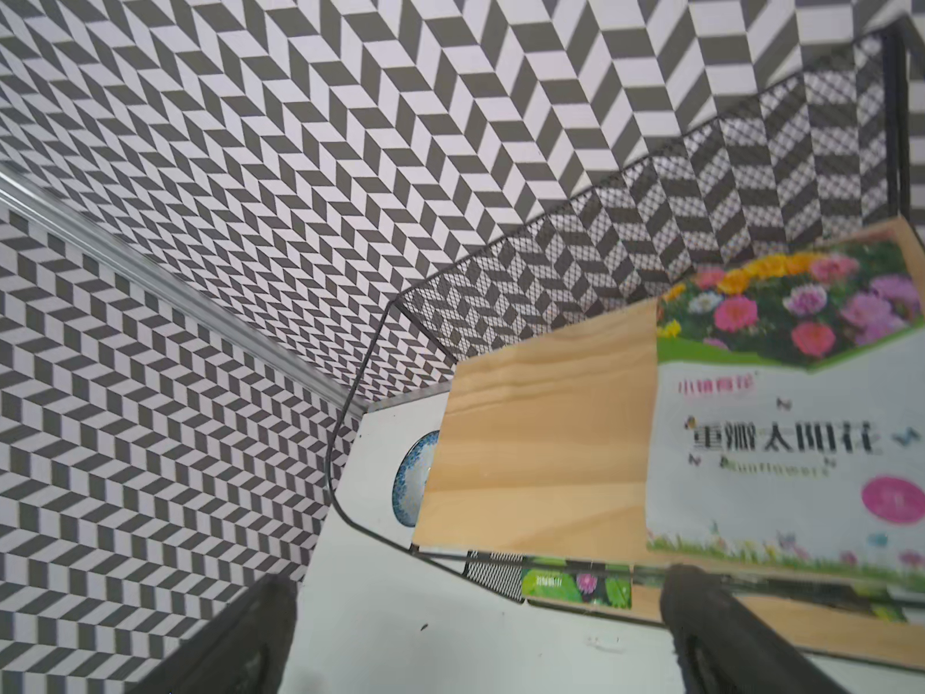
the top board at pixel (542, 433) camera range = 236 mm.
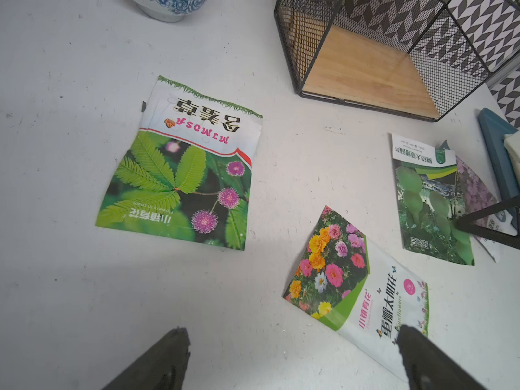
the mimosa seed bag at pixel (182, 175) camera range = 192 mm.
